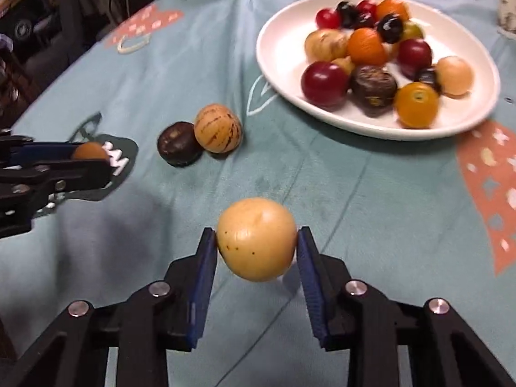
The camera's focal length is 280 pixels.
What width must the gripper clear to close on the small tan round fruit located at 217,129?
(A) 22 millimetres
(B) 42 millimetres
(B) 42 millimetres

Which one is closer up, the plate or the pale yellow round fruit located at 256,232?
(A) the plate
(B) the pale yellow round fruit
(B) the pale yellow round fruit

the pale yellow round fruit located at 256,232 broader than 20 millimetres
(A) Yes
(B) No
(A) Yes

